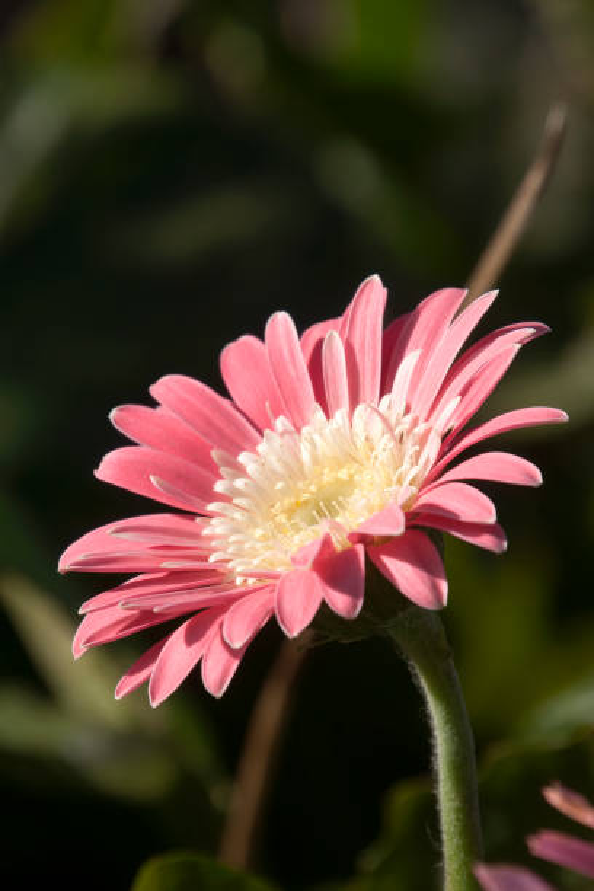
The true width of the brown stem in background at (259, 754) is 0.7cm.
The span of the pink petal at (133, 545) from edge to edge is 0.8cm.
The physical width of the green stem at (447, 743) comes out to 0.5cm.
